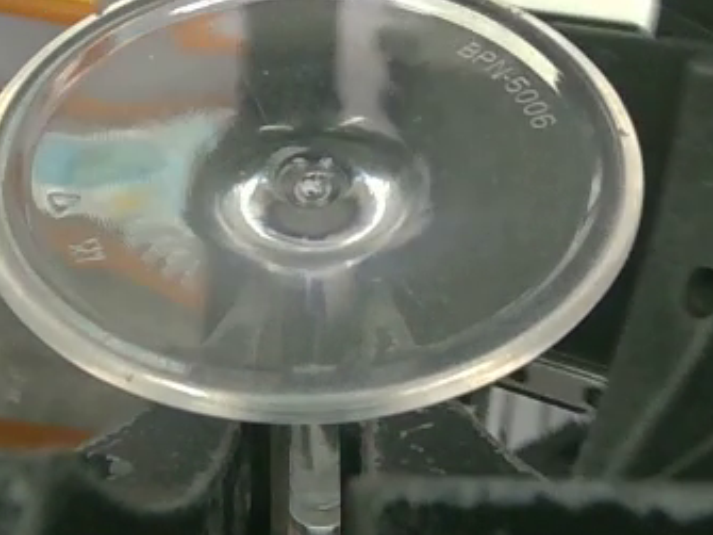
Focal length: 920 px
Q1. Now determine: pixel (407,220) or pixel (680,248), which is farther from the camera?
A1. Pixel (680,248)

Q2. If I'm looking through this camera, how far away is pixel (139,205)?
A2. Roughly 4 in

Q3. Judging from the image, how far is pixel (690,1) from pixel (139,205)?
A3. Roughly 5 in

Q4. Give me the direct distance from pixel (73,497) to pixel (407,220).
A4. Roughly 3 in

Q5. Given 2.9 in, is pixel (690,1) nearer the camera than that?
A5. No

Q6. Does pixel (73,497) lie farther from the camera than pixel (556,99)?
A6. No

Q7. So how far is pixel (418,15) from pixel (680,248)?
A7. Roughly 3 in

